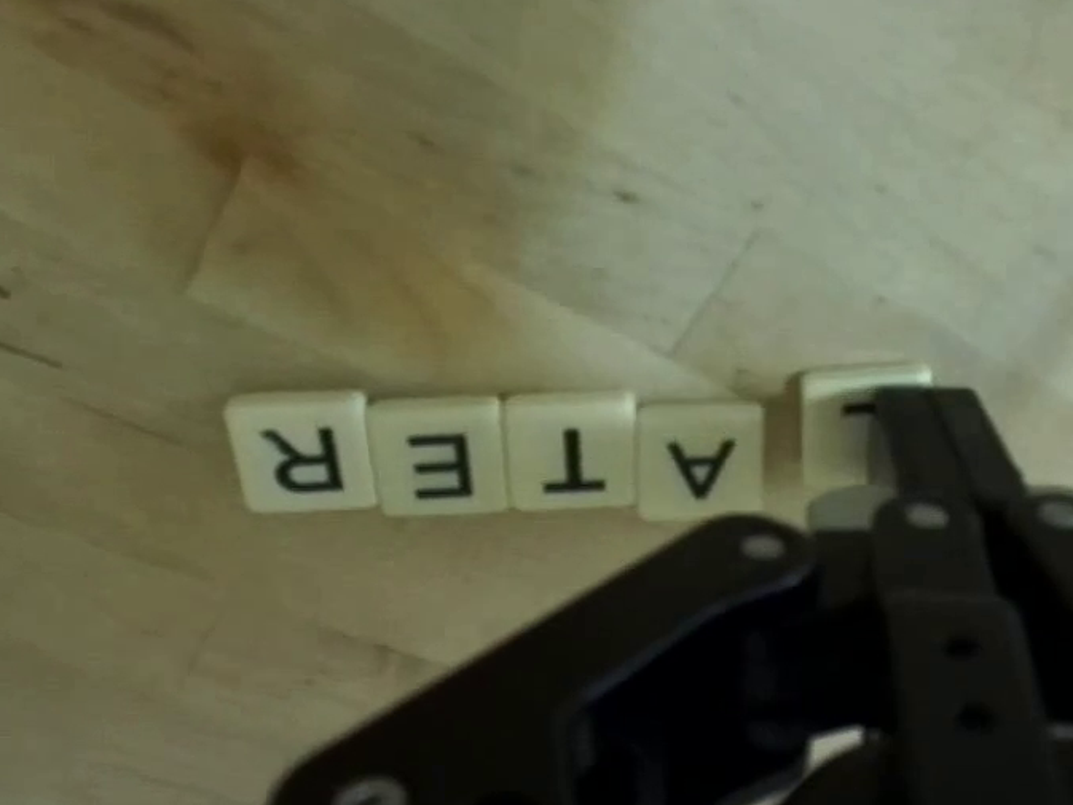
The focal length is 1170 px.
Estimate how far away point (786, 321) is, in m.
0.166
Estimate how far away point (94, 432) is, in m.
0.164
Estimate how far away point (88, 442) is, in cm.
16.5
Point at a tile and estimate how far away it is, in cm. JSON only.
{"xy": [298, 429], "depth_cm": 16.2}
